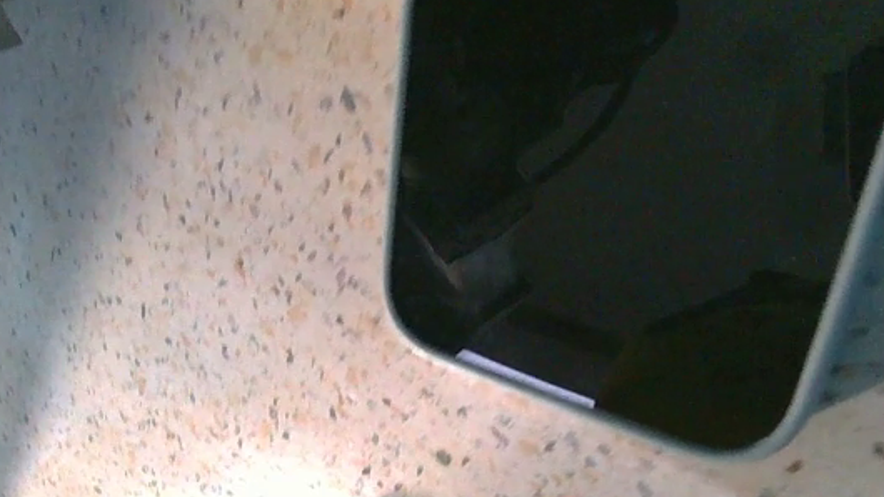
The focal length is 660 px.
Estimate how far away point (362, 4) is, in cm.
12.1
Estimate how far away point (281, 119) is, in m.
0.139
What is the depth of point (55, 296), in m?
0.211
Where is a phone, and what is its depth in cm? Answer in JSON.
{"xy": [652, 114], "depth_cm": 9.8}
